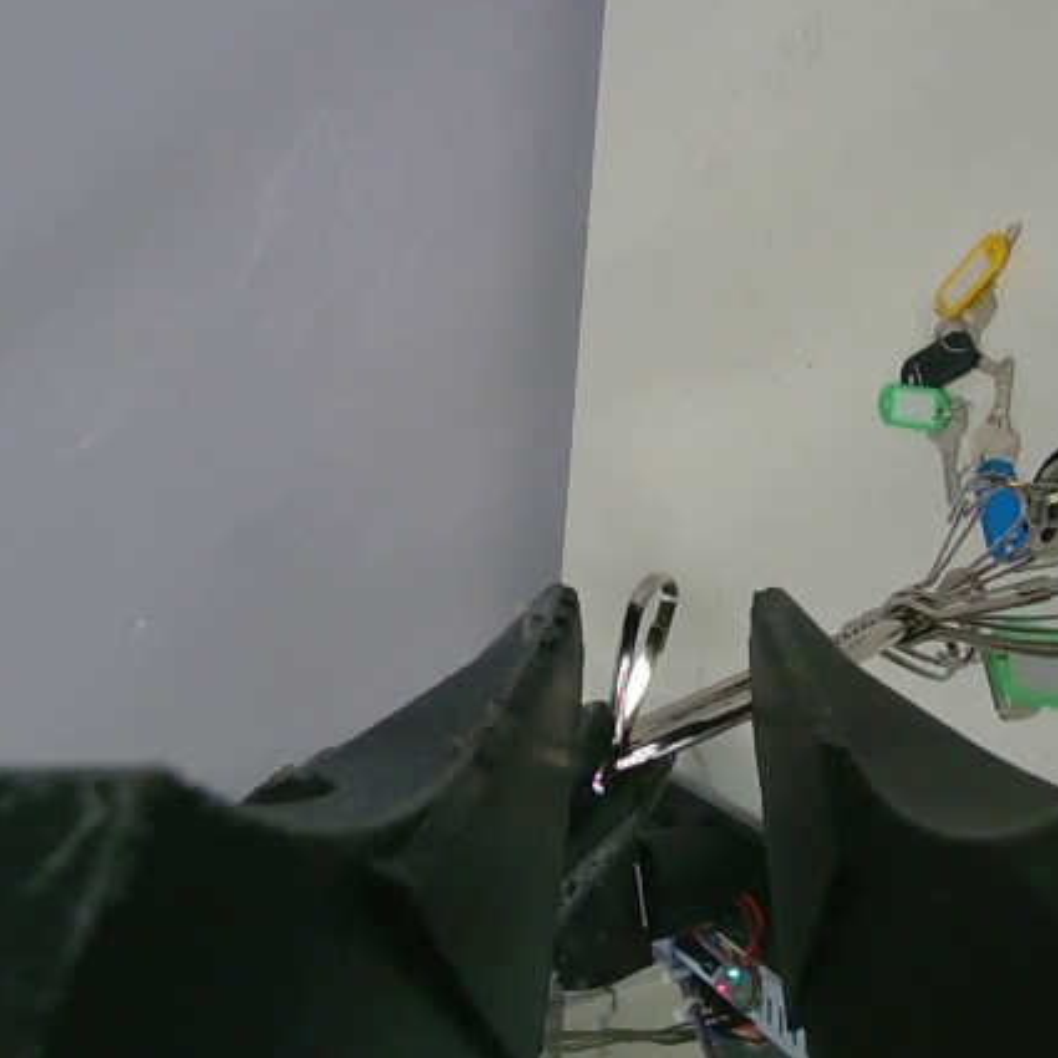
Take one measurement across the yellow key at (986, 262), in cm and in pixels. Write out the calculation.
Actual span ≈ 5.5 cm
Edge pixels: (939, 315), (1020, 226)
Span in the image = sqrt((1020 - 939)^2 + (315 - 226)^2) = 120 px
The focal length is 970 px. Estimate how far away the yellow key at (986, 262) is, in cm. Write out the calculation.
Depth = focal length * actual span / span in the image = 970 * 5.5 / 120 = 44.5 cm
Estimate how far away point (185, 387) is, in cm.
69.8
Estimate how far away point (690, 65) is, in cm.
68.3
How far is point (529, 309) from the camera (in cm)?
84.2
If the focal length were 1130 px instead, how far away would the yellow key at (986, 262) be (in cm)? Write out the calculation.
Depth = focal length * actual span / span in the image = 1130 * 5.5 / 120 = 51.8 cm
